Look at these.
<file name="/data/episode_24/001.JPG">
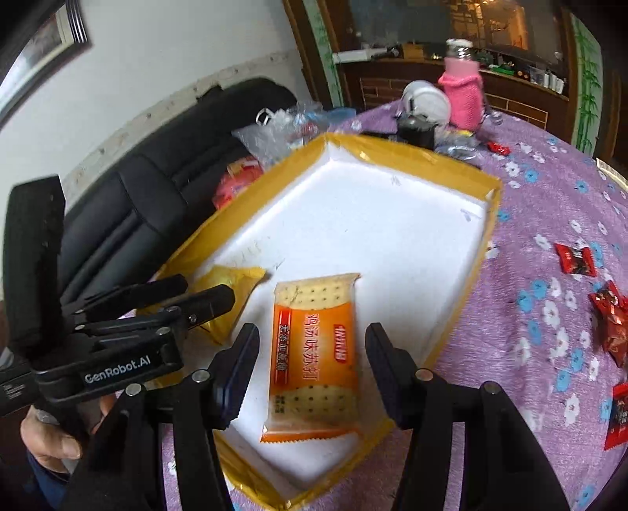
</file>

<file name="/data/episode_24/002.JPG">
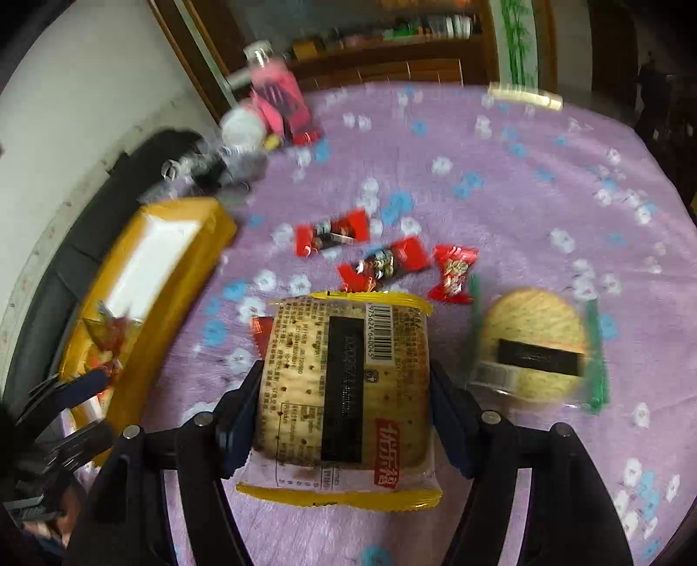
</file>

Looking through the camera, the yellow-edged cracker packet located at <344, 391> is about 95 mm away.
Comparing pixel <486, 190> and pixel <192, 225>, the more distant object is pixel <192, 225>.
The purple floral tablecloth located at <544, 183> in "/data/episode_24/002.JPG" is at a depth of 200 mm.
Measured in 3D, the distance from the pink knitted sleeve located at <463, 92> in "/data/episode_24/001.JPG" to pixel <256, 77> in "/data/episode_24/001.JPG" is 1383 mm.
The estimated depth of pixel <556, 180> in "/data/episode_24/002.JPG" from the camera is 197 mm.
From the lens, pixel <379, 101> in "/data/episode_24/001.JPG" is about 1046 mm away.
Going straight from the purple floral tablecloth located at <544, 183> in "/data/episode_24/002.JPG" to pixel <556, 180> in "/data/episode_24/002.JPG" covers 20 mm.
